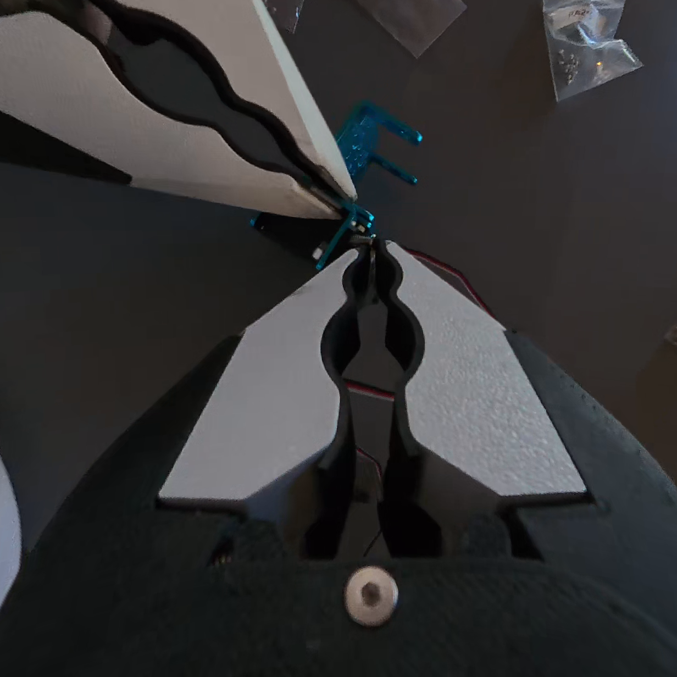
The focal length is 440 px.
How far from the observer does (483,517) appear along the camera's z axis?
2.48 inches

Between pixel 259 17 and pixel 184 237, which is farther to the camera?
pixel 184 237

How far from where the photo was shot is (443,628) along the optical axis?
0.051 meters

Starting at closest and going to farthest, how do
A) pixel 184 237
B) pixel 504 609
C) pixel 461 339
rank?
pixel 504 609
pixel 461 339
pixel 184 237

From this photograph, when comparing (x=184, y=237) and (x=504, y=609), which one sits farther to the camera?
(x=184, y=237)

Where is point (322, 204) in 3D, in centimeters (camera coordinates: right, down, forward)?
(-0.4, -4.5, 14.0)

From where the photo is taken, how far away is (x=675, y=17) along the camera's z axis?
0.713 feet

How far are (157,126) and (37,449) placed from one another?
146 mm

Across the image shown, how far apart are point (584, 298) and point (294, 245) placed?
0.511ft

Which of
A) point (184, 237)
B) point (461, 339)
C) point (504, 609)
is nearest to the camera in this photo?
point (504, 609)

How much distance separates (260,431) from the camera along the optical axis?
78 mm

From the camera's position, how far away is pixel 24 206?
19.2cm

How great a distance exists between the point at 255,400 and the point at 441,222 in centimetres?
15.8

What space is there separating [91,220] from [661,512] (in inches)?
8.41

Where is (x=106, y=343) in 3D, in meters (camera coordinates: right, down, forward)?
(-0.095, -0.001, 0.196)

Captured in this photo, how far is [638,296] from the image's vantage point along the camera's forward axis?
21.9 cm

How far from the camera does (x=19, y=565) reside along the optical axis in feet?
0.642

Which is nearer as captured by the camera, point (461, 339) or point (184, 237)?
point (461, 339)

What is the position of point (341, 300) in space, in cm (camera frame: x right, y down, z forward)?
(0.2, -1.0, 10.7)

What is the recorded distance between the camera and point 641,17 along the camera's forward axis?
0.707 ft

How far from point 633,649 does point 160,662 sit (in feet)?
0.160

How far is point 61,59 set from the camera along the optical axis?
10.2 centimetres

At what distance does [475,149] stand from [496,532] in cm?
19.9
